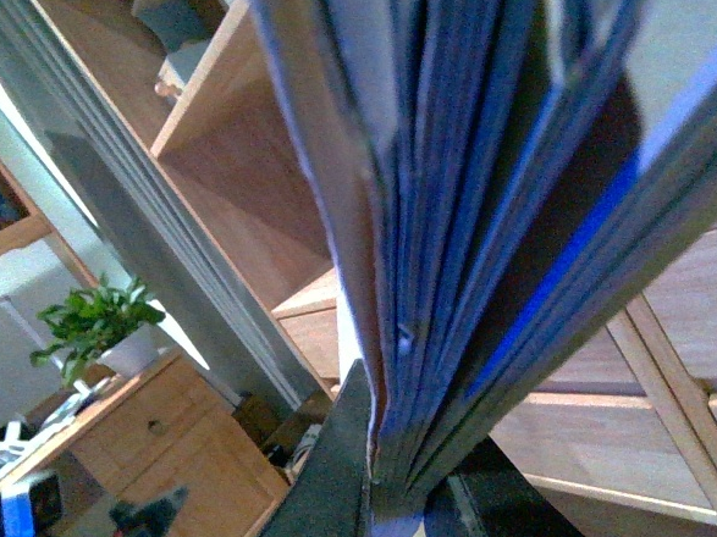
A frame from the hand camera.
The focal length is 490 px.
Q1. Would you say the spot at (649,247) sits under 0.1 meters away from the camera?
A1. yes

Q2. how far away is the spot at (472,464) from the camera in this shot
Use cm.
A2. I'd say 7.1 centimeters.

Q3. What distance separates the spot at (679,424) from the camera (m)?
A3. Somewhere near 0.477 meters.

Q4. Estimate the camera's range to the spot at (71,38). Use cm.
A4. That's 81.5 centimeters.

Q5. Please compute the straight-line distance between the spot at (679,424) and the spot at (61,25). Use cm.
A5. That's roughly 105.1 centimeters.

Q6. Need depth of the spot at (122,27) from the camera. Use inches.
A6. 33.8 inches or so.

